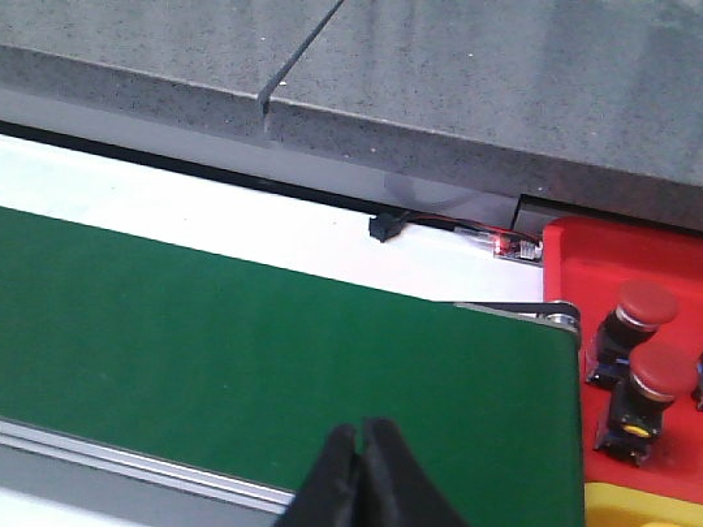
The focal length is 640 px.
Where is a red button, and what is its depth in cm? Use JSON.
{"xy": [647, 302], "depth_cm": 40.6}
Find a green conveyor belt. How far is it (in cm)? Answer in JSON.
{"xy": [219, 363], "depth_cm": 35.1}
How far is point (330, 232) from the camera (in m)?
0.556
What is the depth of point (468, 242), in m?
0.565
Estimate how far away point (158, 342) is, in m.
0.357
